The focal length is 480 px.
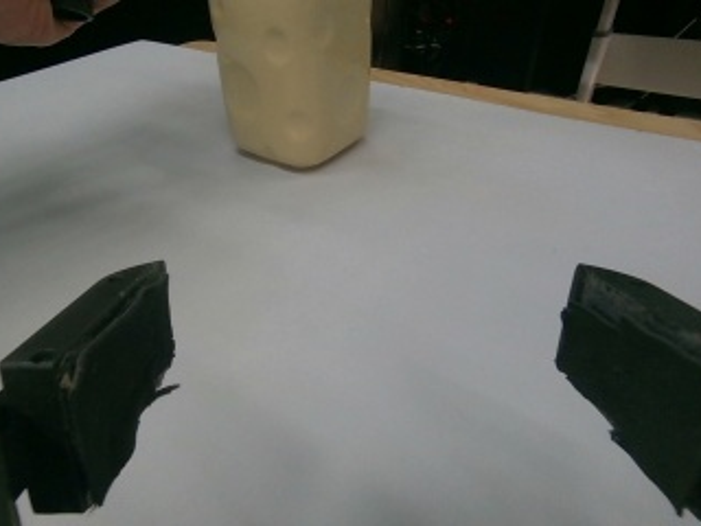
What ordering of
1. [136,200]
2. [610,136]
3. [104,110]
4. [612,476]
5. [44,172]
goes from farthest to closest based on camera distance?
1. [104,110]
2. [610,136]
3. [44,172]
4. [136,200]
5. [612,476]

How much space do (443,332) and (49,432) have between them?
6.66 inches

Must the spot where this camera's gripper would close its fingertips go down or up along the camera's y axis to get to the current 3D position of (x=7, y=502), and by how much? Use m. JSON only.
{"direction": "down", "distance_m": 0.018}

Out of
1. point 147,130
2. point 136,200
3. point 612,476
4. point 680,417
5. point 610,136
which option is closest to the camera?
point 680,417

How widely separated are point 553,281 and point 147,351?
0.665 ft

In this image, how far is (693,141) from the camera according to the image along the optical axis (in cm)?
35.7

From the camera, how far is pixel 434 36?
6.073ft

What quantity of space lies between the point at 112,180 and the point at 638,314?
0.327m

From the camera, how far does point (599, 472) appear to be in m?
0.162

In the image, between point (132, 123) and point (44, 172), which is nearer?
point (44, 172)

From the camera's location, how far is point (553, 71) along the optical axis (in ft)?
5.388

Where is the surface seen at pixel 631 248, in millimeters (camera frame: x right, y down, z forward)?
(144, -7, 255)

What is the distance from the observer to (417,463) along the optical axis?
163 mm

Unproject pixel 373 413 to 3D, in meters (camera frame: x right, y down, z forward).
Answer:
(0.008, 0.056, 0.178)

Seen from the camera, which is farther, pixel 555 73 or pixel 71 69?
pixel 555 73

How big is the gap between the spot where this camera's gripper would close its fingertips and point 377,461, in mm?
80

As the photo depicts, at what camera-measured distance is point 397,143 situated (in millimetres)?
358

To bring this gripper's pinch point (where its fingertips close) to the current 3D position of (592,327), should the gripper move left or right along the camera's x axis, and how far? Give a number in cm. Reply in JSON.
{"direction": "right", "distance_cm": 4.2}

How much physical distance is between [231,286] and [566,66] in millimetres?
1752

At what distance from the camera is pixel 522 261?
0.812 ft

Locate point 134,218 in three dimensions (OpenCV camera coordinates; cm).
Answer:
(-13.2, -2.7, 28.2)

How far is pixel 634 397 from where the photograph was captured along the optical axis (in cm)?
7.9

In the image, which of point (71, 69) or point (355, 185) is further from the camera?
point (71, 69)

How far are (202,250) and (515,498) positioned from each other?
186 mm

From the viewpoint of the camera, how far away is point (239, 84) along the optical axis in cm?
30.1

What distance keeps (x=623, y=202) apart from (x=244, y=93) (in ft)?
0.787

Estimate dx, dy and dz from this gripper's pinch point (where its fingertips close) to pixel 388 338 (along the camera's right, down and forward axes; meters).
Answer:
(0.015, 0.026, 0.094)
